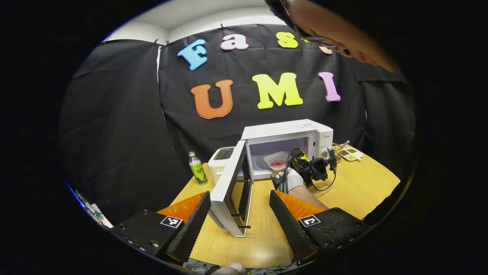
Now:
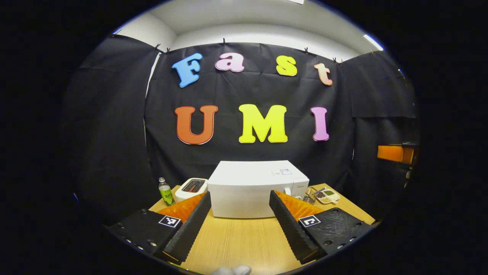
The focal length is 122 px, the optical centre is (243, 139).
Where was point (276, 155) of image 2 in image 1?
[296, 116]
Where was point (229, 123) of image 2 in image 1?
[246, 93]
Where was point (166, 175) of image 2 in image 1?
[194, 151]
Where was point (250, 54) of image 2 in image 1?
[250, 33]
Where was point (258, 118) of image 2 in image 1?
[272, 85]
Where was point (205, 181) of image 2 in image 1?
[234, 148]
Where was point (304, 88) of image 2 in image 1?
[308, 57]
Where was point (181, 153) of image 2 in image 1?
[204, 129]
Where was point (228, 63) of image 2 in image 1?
[233, 43]
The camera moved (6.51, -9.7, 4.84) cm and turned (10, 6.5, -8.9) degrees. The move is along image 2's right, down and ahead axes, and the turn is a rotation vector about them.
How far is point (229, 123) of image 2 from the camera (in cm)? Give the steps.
Same point in image 1: (246, 93)
Lens distortion: too large to triangulate
Depth ≈ 79.7 cm
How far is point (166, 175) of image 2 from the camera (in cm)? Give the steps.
Same point in image 1: (194, 151)
Lens distortion: too large to triangulate
Depth ≈ 75.6 cm
